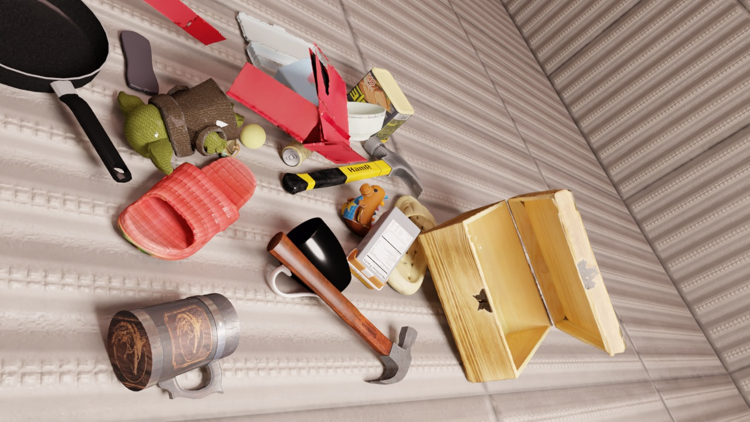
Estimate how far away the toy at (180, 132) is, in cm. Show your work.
Endpoints: (124, 135), (244, 118)
Real size ≈ 16.3 cm
Apparent size = sqrt((244 - 124)^2 + (135 - 118)^2) = 121 px
Focal length ≈ 540 px
Distance from the camera = focal length * real size / apparent size = 540 * 16.3 / 121 = 72.7 cm
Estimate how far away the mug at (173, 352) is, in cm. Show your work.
Endpoints: (107, 341), (239, 341)
Real size ≈ 13.9 cm
Apparent size = 239 - 107 = 132 px
Distance from the camera = focal length * real size / apparent size = 540 * 13.9 / 132 = 56.9 cm
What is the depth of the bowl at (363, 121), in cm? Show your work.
Endpoints: (363, 102), (363, 141)
Real size ≈ 7.8 cm
Apparent size = 141 - 102 = 39 px
Distance from the camera = focal length * real size / apparent size = 540 * 7.8 / 39 = 108.0 cm
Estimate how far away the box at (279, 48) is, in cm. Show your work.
Endpoints: (235, 17), (309, 56)
Real size ≈ 16.9 cm
Apparent size = sqrt((309 - 235)^2 + (56 - 17)^2) = 84 px
Distance from the camera = focal length * real size / apparent size = 540 * 16.9 / 84 = 108.6 cm
